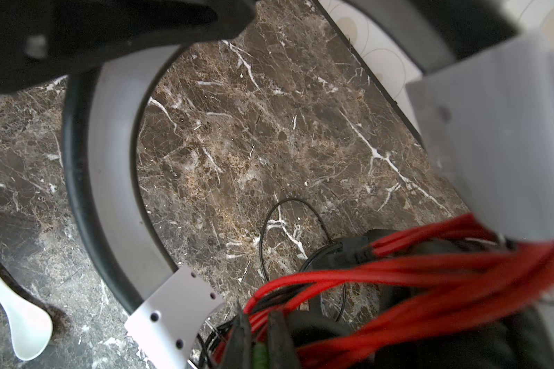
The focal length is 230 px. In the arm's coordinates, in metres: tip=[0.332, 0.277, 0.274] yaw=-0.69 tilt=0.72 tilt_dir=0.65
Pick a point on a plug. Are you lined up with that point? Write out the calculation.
Plug: at (261, 364)
Going straight down, the gripper lands at: (258, 324)
Offset right in the image ≈ -0.003 m
Offset up in the image ≈ -0.004 m
Image right, in the arm's axes = (cos(yaw), sin(yaw)) = (cos(-0.69), sin(-0.69)) = (0.771, -0.637)
Image up, in the arm's axes = (-sin(yaw), cos(yaw)) = (0.637, 0.771)
Move = offset right × image right + offset up × image up = -0.003 × (0.771, -0.637) + (-0.004) × (0.637, 0.771) = (-0.005, -0.001) m
Goal = tip + move = (0.332, 0.277) + (-0.005, -0.001) = (0.327, 0.276) m
Distance to move = √((-0.005)² + (-0.001)²) = 0.005 m
Lined up (within 0.02 m)? 0.005 < 0.02, so yes
